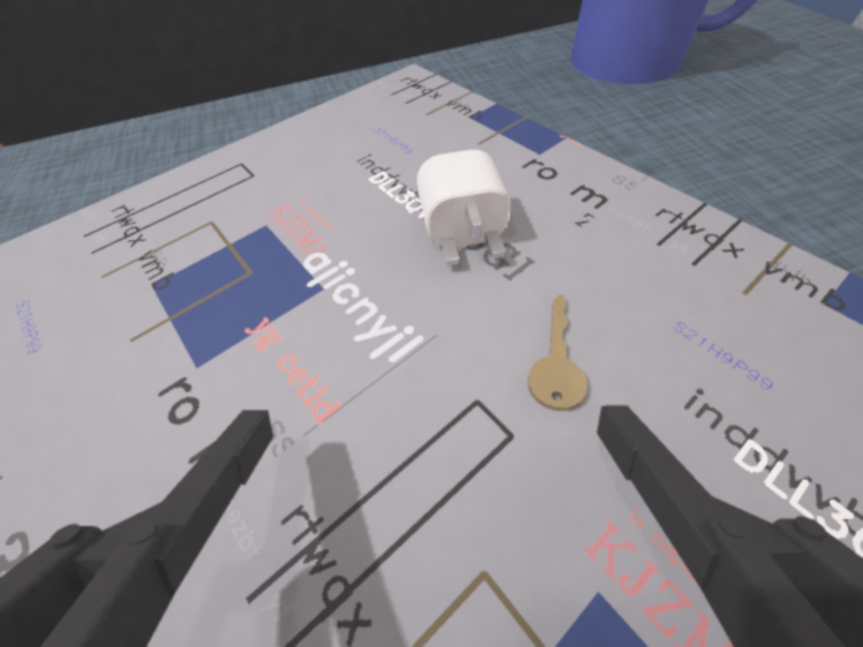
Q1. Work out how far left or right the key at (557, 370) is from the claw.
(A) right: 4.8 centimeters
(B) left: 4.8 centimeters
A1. (A)

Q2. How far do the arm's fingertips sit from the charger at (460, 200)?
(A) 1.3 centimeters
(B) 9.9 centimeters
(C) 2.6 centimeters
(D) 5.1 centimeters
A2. (B)

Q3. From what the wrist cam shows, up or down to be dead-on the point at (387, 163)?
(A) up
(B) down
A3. (A)

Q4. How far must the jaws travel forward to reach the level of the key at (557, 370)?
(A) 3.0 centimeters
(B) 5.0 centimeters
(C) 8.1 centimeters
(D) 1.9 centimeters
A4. (A)

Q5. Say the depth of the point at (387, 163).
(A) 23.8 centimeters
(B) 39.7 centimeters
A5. (A)

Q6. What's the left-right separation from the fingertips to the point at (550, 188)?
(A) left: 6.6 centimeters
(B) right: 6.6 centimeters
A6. (B)

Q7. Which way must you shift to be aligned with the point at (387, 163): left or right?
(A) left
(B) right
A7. (A)

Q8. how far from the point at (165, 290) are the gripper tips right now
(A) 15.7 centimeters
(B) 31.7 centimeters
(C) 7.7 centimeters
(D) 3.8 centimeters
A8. (A)

